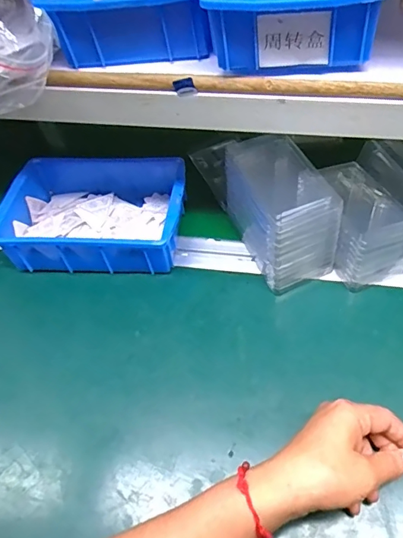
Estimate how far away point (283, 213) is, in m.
0.48
